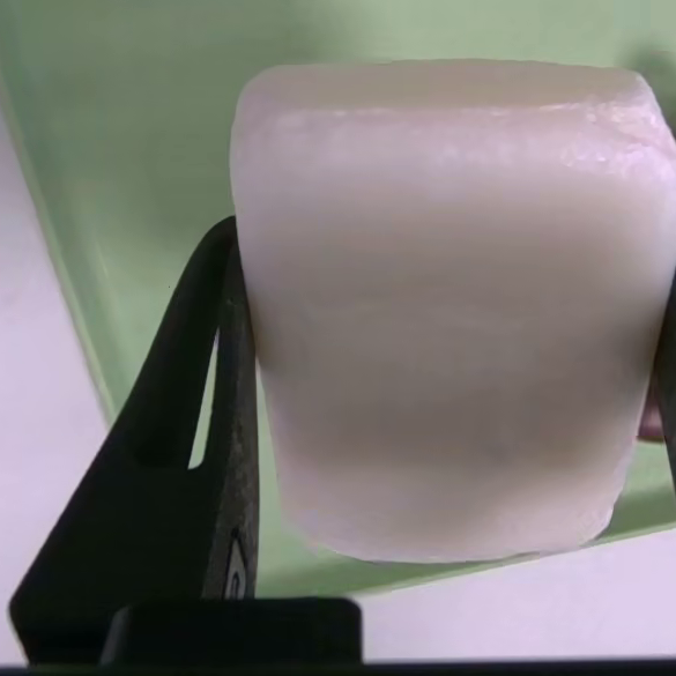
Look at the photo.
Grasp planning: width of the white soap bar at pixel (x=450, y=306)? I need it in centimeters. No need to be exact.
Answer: It measures about 6 cm.
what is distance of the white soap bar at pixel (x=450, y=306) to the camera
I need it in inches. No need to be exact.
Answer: That's 4 in.
